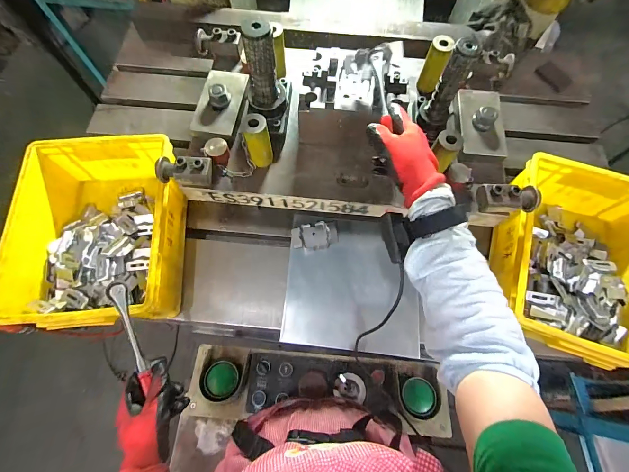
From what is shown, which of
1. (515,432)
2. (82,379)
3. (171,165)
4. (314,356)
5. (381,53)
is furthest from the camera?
(82,379)

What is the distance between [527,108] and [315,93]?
2.174 feet

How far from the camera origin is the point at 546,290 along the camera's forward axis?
570 millimetres

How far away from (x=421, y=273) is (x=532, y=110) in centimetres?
73.9

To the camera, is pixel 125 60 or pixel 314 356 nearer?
pixel 314 356

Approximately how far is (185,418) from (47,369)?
72.8 cm

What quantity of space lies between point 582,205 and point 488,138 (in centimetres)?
30.1

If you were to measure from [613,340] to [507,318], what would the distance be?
1.307ft

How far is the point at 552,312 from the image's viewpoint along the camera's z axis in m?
0.529

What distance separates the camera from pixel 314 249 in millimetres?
640

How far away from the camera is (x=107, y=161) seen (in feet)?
2.078

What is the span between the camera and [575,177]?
2.044 feet

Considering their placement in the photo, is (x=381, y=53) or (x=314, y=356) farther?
(x=314, y=356)

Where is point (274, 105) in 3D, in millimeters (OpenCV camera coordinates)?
(-74, -239, 571)

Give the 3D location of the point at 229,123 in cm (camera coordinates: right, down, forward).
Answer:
(-15.8, -21.0, 58.2)

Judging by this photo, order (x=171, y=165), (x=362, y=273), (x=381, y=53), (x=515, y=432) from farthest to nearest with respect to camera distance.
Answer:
1. (x=362, y=273)
2. (x=171, y=165)
3. (x=381, y=53)
4. (x=515, y=432)

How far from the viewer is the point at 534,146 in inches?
30.72

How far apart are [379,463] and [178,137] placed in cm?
80.7

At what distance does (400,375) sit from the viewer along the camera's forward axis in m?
0.695

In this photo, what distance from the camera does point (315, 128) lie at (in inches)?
22.31

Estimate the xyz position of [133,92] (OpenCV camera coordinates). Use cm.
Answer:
(-47.7, -37.9, 82.0)

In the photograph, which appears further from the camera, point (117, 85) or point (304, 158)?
point (117, 85)

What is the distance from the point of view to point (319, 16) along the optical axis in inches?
32.89
